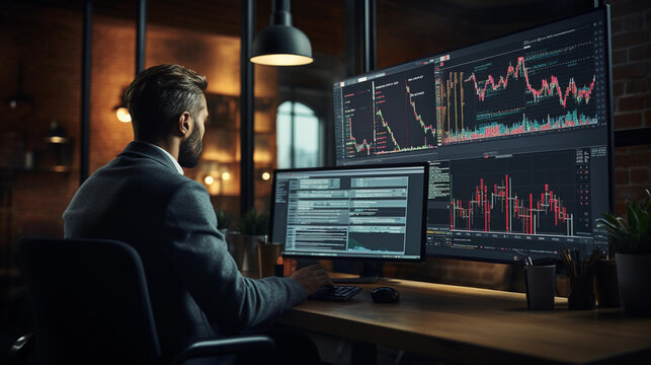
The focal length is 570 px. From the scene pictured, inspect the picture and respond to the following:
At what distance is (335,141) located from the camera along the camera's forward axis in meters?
2.61

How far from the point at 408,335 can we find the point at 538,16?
163cm

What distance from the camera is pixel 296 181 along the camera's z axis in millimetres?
2297

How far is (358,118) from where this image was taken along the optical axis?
2.47m

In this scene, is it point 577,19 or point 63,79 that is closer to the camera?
point 577,19

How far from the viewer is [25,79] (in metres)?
6.68

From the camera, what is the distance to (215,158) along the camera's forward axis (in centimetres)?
570

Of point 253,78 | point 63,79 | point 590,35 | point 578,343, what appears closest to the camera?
point 578,343

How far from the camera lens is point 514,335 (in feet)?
3.97

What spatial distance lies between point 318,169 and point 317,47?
2081mm

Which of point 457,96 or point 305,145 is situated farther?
point 305,145

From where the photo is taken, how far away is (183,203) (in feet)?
4.37

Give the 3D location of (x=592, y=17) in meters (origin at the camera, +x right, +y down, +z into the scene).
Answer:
(0.77, -0.47, 1.63)

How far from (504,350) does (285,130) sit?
491 cm

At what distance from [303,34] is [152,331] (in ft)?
5.58

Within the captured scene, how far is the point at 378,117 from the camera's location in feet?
7.81

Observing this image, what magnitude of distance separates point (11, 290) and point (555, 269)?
554cm

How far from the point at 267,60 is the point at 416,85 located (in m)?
0.81

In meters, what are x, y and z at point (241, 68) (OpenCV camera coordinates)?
(-0.57, -0.77, 3.81)

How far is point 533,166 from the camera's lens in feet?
5.88

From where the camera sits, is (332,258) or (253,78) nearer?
(332,258)

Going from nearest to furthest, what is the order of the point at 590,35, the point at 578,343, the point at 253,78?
the point at 578,343, the point at 590,35, the point at 253,78

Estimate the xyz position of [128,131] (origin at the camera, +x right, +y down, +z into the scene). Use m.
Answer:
(-2.21, -0.57, 6.34)
